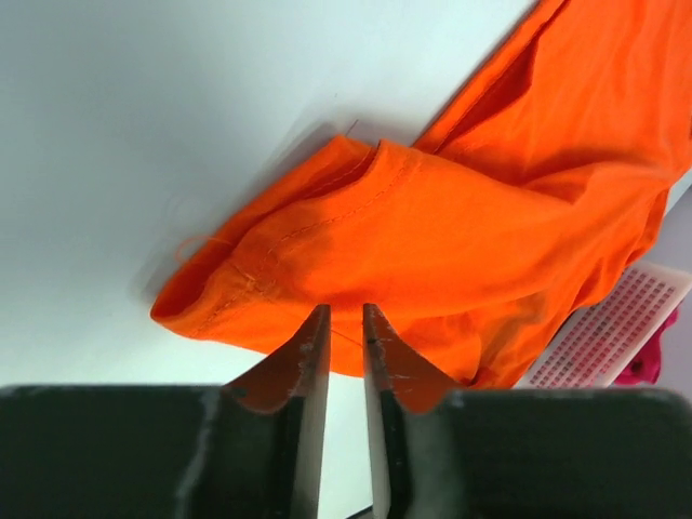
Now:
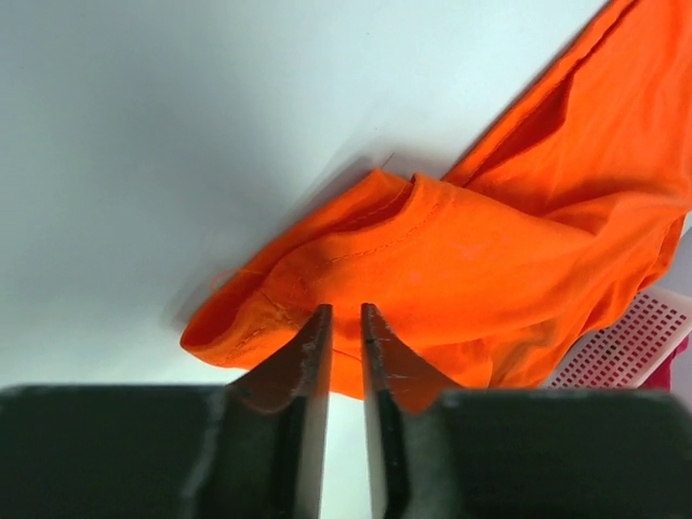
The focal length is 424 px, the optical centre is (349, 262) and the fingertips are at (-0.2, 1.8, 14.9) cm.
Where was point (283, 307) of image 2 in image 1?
[254, 278]
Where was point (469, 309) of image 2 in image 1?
[451, 282]
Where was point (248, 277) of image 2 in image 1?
[215, 247]
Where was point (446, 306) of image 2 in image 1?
[425, 279]
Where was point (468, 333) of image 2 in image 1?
[452, 306]
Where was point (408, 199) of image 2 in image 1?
[371, 163]
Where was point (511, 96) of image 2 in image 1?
[477, 61]
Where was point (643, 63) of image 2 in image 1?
[611, 27]
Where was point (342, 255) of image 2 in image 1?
[311, 224]
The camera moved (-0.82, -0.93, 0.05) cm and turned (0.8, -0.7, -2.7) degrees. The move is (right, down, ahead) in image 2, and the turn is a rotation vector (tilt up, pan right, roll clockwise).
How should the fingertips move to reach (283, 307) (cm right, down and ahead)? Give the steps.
In image 1: (254, 278)
Lens distortion: small
Corrected for the turn = (254, 278) rotated by (-0.8, 0.7, 2.7) degrees = (259, 280)
Disparity in y = 280 - 307 = -27 px
Pixels from centre = 280 - 262 = 18 px
Depth = (focal length × move down - pixels from centre × move ahead) / disparity = (424 × (-0.93) - 18 × 0.05) / (-27) = (-394.32 - 0.9) / (-27) = -395.22 / (-27) = 14.6 cm
Right of the camera = (x - centre x) × depth / focal length = (283 - 349) × 14.6 / 424 = -2.3 cm
Down from the camera = (y - centre y) × depth / focal length = (307 - 262) × 14.6 / 424 = 1.5 cm
From the fingertips = (right, down, depth) - fingertips = (-2.3, 1.5, 14.6) - (-0.2, 1.8, 14.9) = (-2.1, -0.3, -0.3) cm
Is that point where the fingertips would close? maybe
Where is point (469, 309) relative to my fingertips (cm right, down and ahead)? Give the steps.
In image 1: (451, 282)
Lens distortion: small
Corrected for the turn = (451, 282) rotated by (-0.8, 0.7, 2.7) degrees = (455, 293)
Disparity in y = 293 - 309 = -16 px
Pixels from centre = 293 - 262 = 31 px
Depth = (focal length × move down - pixels from centre × move ahead) / disparity = (424 × (-0.93) - 31 × 0.05) / (-16) = (-394.32 - 1.55) / (-16) = -395.87 / (-16) = 24.7 cm
Right of the camera = (x - centre x) × depth / focal length = (469 - 349) × 24.7 / 424 = 7.0 cm
Down from the camera = (y - centre y) × depth / focal length = (309 - 262) × 24.7 / 424 = 2.7 cm
From the fingertips = (right, down, depth) - fingertips = (7.0, 2.7, 24.7) - (-0.2, 1.8, 14.9) = (7.2, 0.9, 9.8) cm
Is that point where the fingertips would close? no
